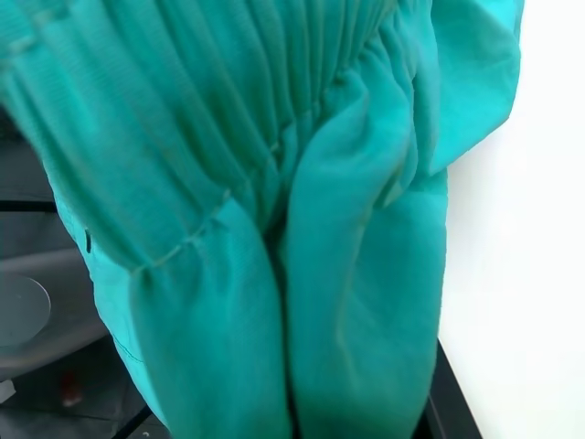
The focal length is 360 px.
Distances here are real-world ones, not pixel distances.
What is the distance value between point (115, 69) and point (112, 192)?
2.1 cm

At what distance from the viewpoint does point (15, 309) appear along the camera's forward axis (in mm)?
289

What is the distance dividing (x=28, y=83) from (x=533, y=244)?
0.226 m

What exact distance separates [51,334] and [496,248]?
0.343 meters

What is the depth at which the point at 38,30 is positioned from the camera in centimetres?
5.5

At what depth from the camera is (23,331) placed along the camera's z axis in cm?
28.8

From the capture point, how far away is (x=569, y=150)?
19.6 centimetres

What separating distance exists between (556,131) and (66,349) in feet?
1.301

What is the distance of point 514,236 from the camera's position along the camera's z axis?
19.3cm

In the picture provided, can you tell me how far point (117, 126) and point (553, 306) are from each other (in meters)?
0.230

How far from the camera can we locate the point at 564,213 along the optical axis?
196 mm

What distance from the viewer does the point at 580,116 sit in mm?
197

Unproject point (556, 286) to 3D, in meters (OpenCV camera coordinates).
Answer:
(0.148, 0.037, 0.196)

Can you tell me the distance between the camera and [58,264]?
0.338 m

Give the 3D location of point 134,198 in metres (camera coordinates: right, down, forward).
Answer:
(-0.027, -0.004, 0.064)

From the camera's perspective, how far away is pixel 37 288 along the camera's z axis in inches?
12.15

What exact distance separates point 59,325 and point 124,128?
0.322m

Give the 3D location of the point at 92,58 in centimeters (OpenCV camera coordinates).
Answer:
(-3.1, -2.6, 5.7)
